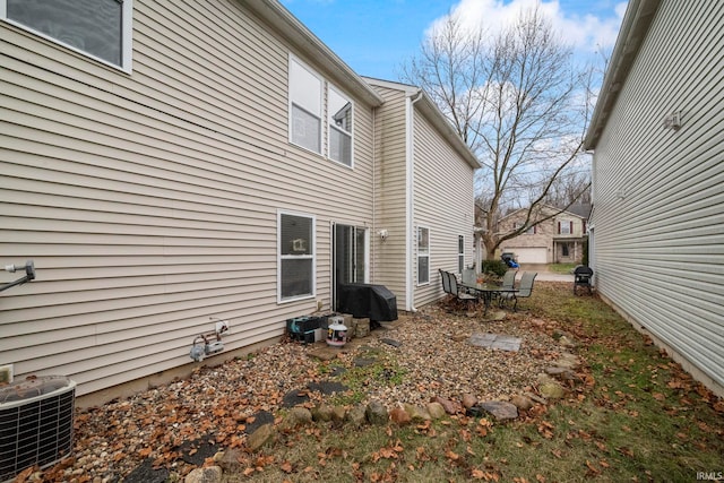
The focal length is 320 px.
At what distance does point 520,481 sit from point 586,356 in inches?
142

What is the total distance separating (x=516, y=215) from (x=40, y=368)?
34.6 m

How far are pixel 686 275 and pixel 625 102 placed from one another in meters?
5.02

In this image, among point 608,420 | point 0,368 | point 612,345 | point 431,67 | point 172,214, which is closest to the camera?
point 0,368

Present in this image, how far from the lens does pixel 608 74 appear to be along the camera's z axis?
7.32m

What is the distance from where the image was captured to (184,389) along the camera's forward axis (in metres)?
3.62

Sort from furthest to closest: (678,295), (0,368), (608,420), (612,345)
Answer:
(612,345), (678,295), (608,420), (0,368)

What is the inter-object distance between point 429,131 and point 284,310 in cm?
668

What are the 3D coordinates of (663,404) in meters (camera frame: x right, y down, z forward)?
(3.30, 1.78, 3.49)

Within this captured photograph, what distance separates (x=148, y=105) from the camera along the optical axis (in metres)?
3.72

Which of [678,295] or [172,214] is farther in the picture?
[678,295]

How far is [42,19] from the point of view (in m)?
2.96

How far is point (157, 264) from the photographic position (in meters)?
3.75

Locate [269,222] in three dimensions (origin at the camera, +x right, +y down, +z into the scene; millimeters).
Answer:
(-1527, -319, 5285)

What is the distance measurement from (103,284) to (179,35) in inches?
126

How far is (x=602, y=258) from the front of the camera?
10.9 m

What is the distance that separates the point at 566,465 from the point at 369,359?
2681 millimetres

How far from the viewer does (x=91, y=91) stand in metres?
3.22

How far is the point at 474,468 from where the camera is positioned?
2.50 metres

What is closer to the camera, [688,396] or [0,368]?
[0,368]

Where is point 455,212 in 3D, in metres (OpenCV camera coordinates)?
(3.39, -1.07, 11.60)

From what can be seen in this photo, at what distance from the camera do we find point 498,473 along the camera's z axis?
8.04 ft

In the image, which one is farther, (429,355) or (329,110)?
(329,110)
